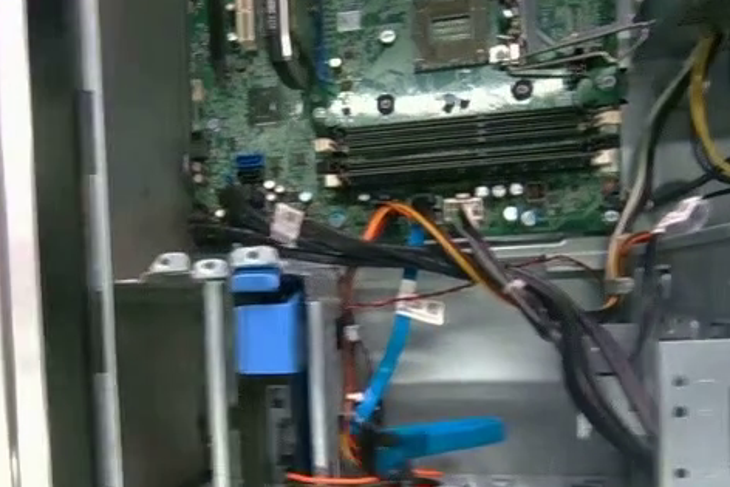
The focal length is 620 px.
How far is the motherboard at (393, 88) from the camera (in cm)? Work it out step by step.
Real size ≈ 24.8 cm
Edge pixels: (191, 88), (622, 88)
Size in the image = 622 − 191 = 431 px
Depth = focal length × real size / size in the image = 620 × 24.8 / 431 = 35.7 cm
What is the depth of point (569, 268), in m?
0.340
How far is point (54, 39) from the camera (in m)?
0.231
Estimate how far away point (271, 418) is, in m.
0.239
